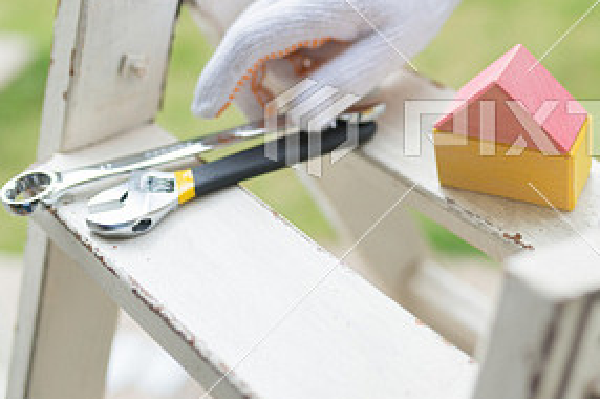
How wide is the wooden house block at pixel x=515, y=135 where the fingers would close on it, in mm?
59 millimeters

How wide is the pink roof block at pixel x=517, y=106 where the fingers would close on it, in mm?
57 millimeters

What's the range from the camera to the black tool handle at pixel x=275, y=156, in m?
0.606 meters

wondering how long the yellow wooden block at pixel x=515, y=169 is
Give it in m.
0.066 meters

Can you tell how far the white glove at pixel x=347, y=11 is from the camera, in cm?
63.1 centimeters

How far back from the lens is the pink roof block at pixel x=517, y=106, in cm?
54.8 centimeters

